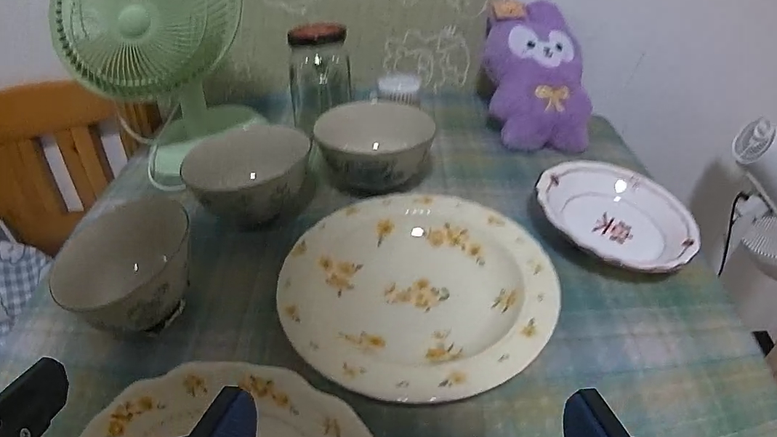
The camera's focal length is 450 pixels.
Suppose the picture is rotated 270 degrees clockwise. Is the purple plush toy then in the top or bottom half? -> Top
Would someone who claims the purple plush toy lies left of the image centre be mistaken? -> Yes
